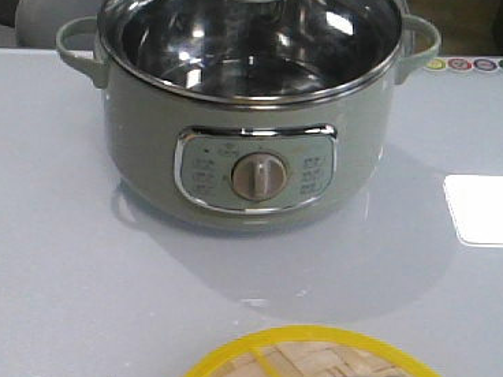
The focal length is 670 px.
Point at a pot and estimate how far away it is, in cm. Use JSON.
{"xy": [202, 120], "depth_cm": 47.1}
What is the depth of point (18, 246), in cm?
55.8
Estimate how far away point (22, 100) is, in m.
0.702
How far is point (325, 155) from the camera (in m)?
0.493
